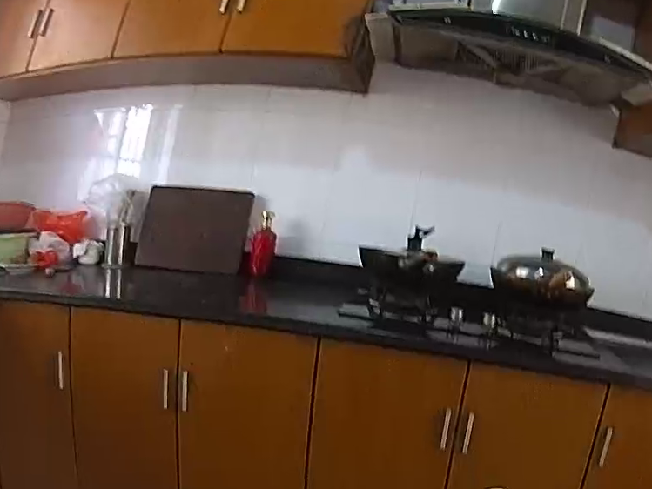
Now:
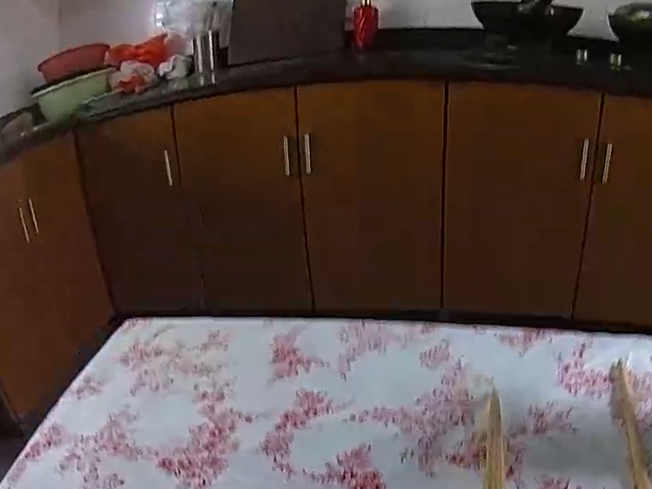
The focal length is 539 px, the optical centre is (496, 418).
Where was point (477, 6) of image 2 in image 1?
[364, 252]
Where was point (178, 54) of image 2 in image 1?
[93, 239]
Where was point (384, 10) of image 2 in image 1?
[282, 236]
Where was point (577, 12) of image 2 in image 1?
[458, 266]
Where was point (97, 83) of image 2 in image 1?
[17, 246]
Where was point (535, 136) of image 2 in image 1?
[399, 403]
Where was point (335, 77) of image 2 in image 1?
[217, 319]
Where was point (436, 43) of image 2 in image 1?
[325, 279]
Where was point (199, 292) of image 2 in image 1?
out of view
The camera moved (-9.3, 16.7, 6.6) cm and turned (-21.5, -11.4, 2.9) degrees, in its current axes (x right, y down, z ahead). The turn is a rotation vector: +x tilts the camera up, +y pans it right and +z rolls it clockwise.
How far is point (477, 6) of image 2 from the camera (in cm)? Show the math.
In image 1: (364, 252)
Lens distortion: too large to triangulate
Estimated depth ≈ 115.7 cm
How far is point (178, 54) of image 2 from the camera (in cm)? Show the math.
In image 1: (93, 239)
Lens distortion: too large to triangulate
Estimated depth ≈ 133.0 cm
